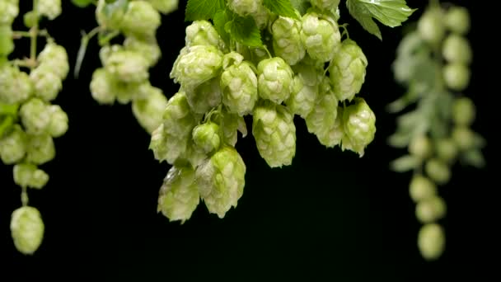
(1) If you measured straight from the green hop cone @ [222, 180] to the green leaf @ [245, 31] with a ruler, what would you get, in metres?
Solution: approx 0.085 metres
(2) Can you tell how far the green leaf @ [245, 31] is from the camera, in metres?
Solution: Depth: 0.769 metres.
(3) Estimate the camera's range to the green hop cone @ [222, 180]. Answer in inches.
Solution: The camera is 30.7 inches from the green hop cone @ [222, 180].
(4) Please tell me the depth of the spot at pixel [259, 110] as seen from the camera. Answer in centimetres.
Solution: Looks like 78.1 centimetres.
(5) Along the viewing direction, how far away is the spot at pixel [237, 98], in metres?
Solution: About 0.760 metres from the camera.
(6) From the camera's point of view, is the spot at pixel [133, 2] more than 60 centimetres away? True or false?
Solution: true
